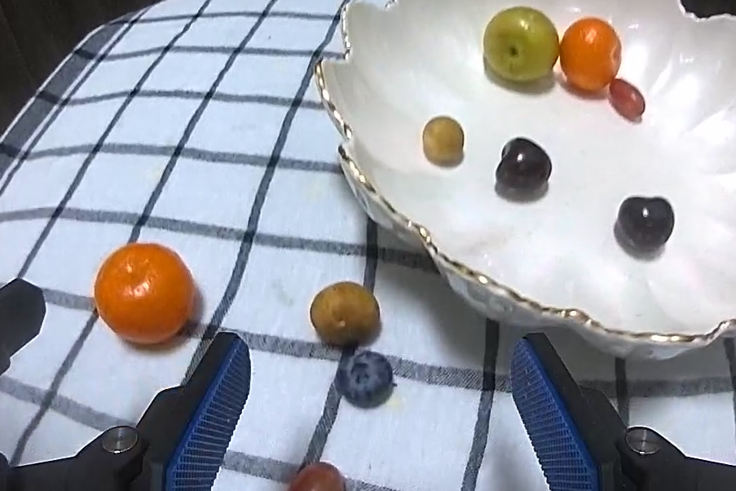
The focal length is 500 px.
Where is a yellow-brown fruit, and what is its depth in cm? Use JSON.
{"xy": [442, 140], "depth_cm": 24.9}
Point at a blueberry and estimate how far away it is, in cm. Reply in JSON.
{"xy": [367, 378], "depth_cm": 17.9}
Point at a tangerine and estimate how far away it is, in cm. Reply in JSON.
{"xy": [147, 294], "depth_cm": 18.4}
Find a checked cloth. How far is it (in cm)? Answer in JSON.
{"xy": [176, 183], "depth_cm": 26.1}
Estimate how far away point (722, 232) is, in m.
0.221
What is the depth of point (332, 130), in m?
0.288
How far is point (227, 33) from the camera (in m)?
0.357
